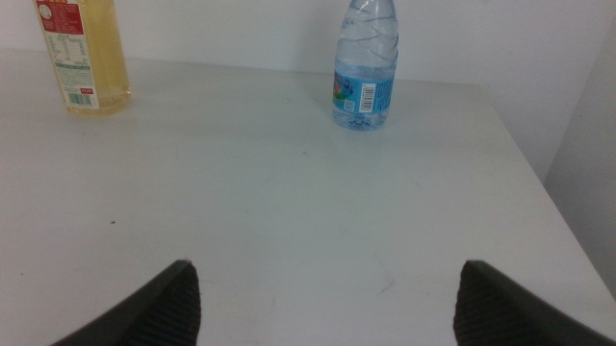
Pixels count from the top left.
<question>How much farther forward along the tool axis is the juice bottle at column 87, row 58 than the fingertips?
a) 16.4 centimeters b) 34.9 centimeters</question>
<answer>b</answer>
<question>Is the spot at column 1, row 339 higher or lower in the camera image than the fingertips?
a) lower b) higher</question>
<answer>a</answer>
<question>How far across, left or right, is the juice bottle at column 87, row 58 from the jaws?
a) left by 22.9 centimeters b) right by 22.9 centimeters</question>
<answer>a</answer>
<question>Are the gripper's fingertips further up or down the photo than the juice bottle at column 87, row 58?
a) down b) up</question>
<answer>a</answer>
